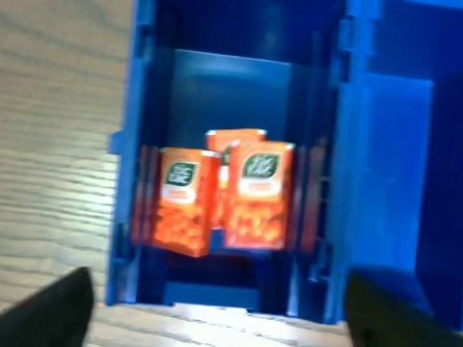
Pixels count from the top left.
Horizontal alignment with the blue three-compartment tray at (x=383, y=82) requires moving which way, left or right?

right

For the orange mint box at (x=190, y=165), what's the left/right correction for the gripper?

left by 1.9 cm

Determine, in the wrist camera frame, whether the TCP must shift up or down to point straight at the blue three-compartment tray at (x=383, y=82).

up

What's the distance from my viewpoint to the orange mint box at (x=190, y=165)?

around 18.1 cm

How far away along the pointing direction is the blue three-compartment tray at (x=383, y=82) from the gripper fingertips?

around 16.5 cm

